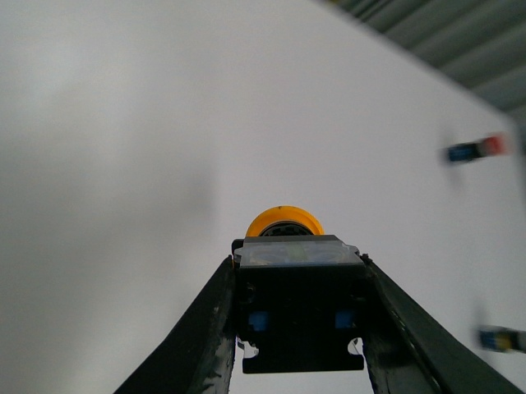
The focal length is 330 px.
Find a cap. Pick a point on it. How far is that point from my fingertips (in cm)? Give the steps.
Where the fingertips would meet: at (291, 271), depth: about 10.2 cm
Cap: at (286, 221), depth: about 13.1 cm
Forward = object depth - fingertip depth = 13.1 - 10.2 = 2.9 cm
Right of the fingertips: about 0.0 cm
Down from the fingertips: about -1.4 cm
Straight-line distance = sqrt(forward^2 + right^2 + down^2) = sqrt(2.9^2 + 0.0^2 + (-1.4)^2) = 3.2 cm
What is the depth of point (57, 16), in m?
0.212
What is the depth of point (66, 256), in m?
0.184
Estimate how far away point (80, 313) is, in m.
0.181
